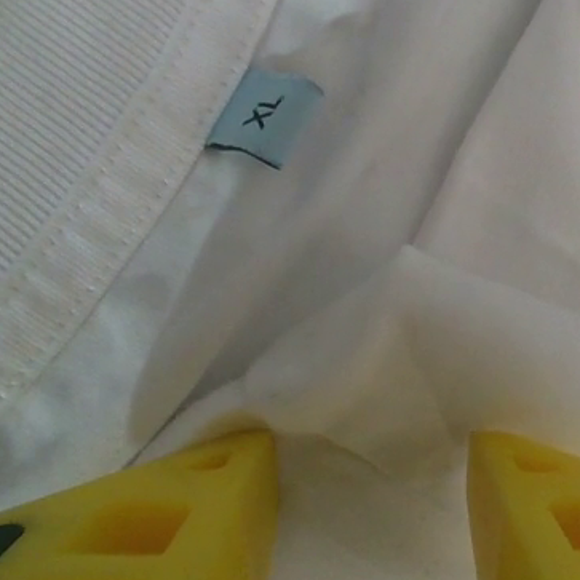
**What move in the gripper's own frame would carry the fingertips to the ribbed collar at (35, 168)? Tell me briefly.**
Go 4.4 cm left, 4.4 cm up and 0.8 cm forward.

